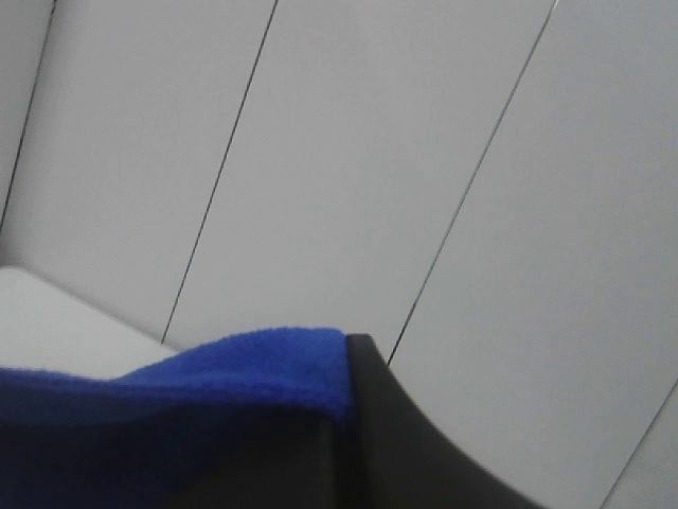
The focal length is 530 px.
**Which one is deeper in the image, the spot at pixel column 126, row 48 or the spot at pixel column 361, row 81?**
the spot at pixel column 126, row 48

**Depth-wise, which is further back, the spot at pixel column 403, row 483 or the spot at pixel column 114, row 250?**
the spot at pixel column 114, row 250

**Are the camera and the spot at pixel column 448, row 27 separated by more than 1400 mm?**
nope

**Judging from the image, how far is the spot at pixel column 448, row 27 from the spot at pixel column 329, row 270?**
335 mm

